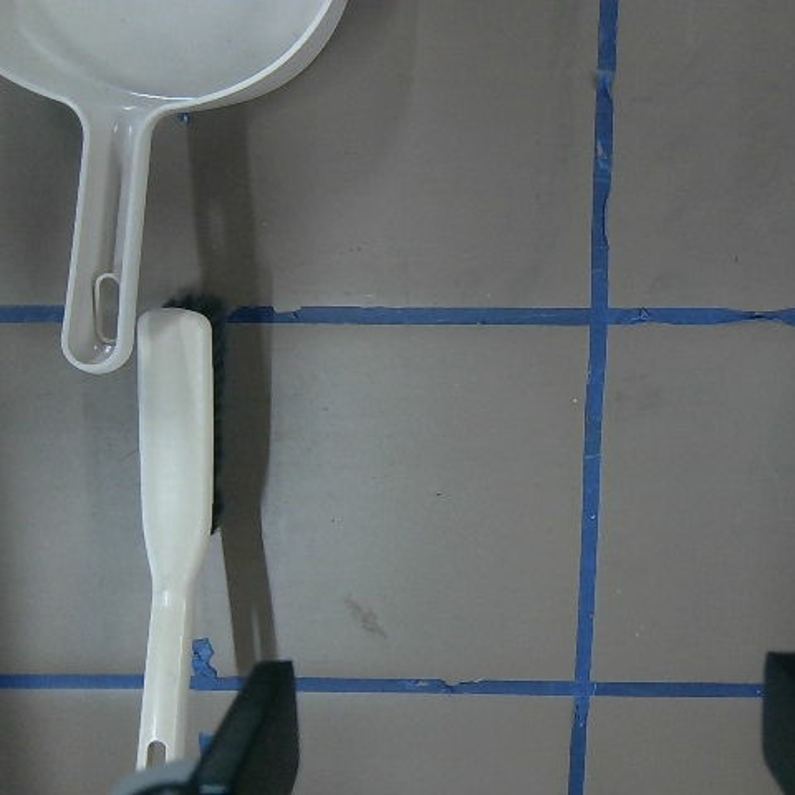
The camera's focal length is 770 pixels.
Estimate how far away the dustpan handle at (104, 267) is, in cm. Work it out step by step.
True span: about 13.2 cm
Edges: (95, 372), (119, 110)
Span in pixels = sqrt((119 - 95)^2 + (372 - 110)^2) = 263 px
Distance from the camera = focal length * true span / span in pixels = 770 * 13.2 / 263 = 38.6 cm
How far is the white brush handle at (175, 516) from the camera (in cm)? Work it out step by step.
True span: about 24.1 cm
Edges: (175, 310), (175, 759)
Span in pixels = 759 - 310 = 449 px
Distance from the camera = focal length * true span / span in pixels = 770 * 24.1 / 449 = 41.3 cm
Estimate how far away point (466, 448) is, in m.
0.466
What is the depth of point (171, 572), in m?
0.420
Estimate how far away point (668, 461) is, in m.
0.465
